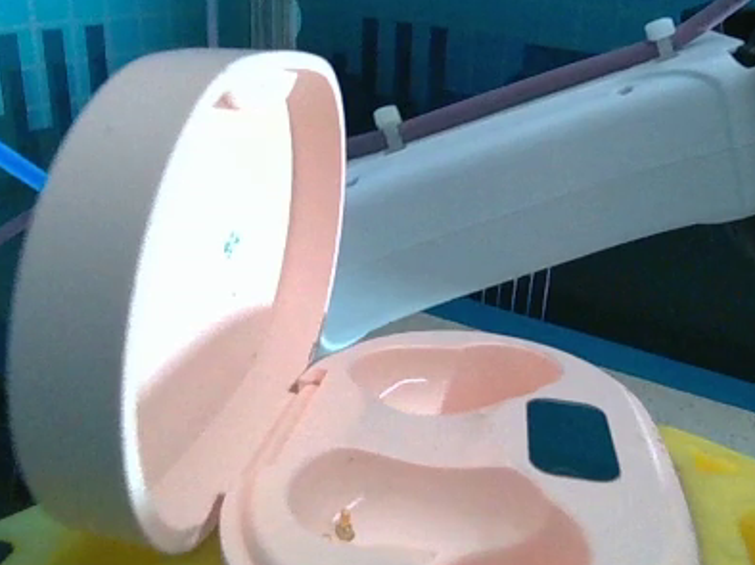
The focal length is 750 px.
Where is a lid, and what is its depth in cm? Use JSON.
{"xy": [196, 362], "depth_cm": 7.0}
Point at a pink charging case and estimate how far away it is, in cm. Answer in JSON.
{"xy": [401, 504], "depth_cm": 6.2}
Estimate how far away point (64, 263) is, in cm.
4.5
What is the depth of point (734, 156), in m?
0.235
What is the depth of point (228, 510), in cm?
5.9
